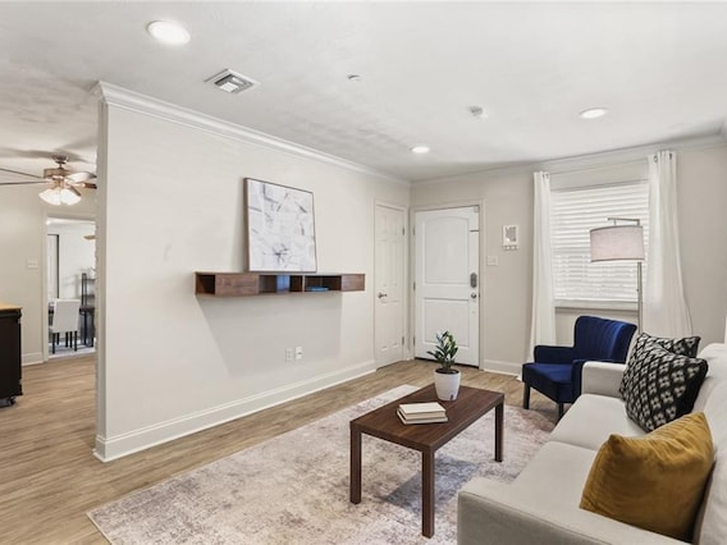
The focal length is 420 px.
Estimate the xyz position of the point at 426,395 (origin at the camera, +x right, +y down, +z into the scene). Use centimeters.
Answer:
(40, 78, 263)

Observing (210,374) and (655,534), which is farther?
(210,374)

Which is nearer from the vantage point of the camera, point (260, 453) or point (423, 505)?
point (423, 505)

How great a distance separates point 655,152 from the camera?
4.06 metres

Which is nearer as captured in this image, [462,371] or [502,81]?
[502,81]

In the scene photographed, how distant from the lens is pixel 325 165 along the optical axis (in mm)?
4442

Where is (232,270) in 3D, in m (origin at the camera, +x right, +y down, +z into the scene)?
(-1.12, -0.02, 3.52)

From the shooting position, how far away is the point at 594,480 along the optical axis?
1.14m

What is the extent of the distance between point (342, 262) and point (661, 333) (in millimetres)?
3171

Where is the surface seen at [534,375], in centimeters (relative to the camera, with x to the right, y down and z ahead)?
(139, 84, 342)

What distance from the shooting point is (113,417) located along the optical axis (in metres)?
2.75

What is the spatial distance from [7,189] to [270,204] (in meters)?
3.99

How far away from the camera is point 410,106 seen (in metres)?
3.11

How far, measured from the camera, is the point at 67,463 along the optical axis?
2.65 m

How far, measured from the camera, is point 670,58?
241cm

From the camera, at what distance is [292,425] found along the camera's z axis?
3.32 meters

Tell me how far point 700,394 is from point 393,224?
13.3 feet

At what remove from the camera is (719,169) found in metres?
3.81

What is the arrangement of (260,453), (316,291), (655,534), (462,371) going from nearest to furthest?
1. (655,534)
2. (260,453)
3. (316,291)
4. (462,371)

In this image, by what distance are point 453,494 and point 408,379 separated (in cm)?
243

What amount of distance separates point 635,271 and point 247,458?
3997mm

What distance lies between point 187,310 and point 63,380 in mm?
2770

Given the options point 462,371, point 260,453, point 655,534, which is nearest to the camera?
point 655,534
